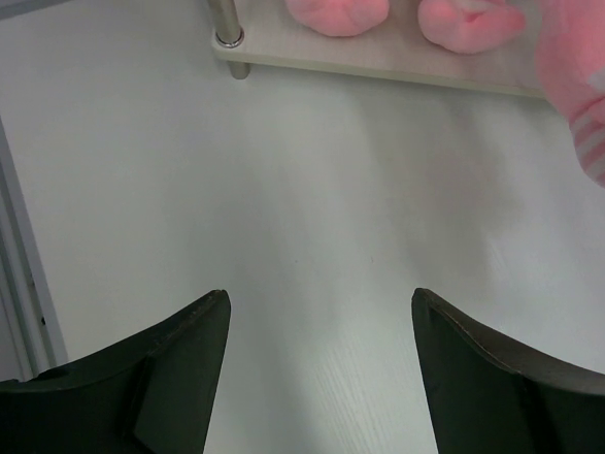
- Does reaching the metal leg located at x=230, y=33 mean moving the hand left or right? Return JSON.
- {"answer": "left"}
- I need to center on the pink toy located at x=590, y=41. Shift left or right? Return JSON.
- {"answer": "right"}
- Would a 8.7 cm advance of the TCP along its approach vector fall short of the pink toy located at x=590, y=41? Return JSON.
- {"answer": true}
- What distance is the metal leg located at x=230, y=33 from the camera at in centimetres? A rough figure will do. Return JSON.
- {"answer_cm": 41}
